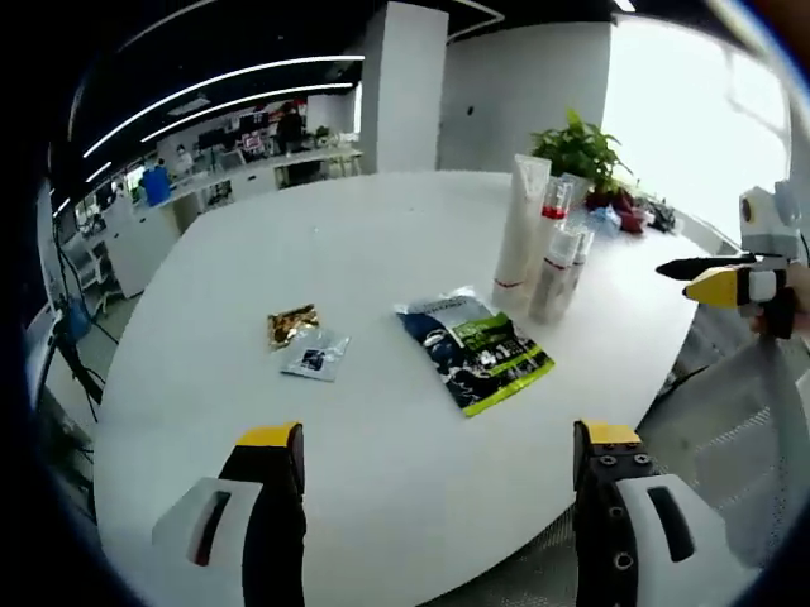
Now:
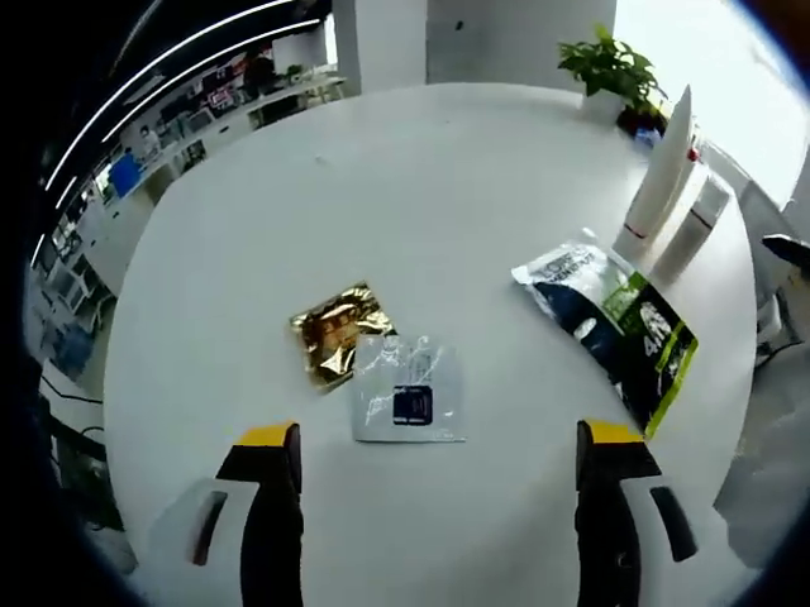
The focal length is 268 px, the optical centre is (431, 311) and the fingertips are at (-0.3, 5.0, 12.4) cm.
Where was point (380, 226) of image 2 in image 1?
[334, 276]
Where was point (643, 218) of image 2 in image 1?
[503, 268]
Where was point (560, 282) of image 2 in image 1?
[426, 314]
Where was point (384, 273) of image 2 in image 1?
[325, 300]
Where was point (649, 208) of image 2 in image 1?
[507, 260]
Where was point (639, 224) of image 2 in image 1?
[502, 275]
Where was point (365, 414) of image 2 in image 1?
[288, 361]
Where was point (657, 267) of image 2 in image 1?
[531, 312]
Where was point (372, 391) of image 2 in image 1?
[295, 351]
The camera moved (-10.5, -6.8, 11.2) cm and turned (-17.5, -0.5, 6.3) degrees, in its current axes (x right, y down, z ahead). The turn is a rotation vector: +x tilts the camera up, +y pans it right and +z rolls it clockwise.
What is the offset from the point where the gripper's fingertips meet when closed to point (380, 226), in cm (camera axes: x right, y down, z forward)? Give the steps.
Match in image 1: (334, 276)
Lens distortion: too large to triangulate
Depth by eye ≈ 22.9 cm
Right of the camera ≈ -4.6 cm
Down from the camera ≈ -7.6 cm
Offset = (right, down, depth) − fingertips = (-4.6, -7.6, 22.9) − (-0.3, 5.0, 12.4) = (-4.3, -12.6, 10.5) cm
Between the fingers? no
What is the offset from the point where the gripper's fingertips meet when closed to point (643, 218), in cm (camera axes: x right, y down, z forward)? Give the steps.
Match in image 1: (503, 268)
Lens distortion: too large to triangulate
Depth by eye ≈ 16.7 cm
Right of the camera ≈ 18.3 cm
Down from the camera ≈ -8.0 cm
Offset = (right, down, depth) − fingertips = (18.3, -8.0, 16.7) − (-0.3, 5.0, 12.4) = (18.6, -13.0, 4.3) cm
Between the fingers? no
